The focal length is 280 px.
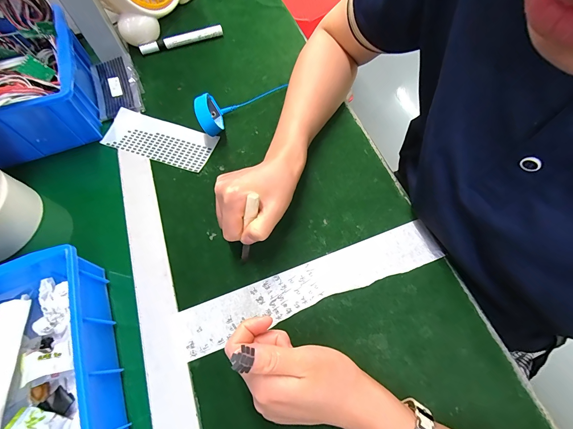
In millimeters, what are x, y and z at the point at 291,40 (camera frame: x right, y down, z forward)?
(9, -302, 487)

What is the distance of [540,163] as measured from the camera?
191mm

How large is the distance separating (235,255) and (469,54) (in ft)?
0.932

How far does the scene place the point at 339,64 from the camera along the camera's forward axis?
37.4 centimetres

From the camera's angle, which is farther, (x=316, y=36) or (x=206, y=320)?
(x=316, y=36)

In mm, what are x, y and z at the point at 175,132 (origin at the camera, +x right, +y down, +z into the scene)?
(-160, -119, 404)

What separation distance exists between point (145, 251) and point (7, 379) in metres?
0.153

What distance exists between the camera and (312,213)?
347 mm

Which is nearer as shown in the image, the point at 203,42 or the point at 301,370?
the point at 301,370

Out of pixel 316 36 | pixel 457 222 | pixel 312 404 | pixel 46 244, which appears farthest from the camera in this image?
pixel 46 244

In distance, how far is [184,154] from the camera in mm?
391

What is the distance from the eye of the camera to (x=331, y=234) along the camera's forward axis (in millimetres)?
333

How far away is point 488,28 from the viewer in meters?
0.193

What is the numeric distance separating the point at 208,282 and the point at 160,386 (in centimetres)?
10.6

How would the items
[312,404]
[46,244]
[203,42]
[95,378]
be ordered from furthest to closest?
[203,42], [46,244], [95,378], [312,404]

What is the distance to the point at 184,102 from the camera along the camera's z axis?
0.432 metres

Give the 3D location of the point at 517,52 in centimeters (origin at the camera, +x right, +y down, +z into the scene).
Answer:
(15.1, -10.6, 18.4)

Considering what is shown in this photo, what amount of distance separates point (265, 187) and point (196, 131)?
184 millimetres

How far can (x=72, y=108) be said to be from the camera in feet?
1.151

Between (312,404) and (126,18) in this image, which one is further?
(126,18)

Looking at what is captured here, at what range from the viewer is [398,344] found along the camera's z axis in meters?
0.280

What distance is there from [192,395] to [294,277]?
15.0 cm

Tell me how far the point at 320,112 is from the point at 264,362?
11.74 inches
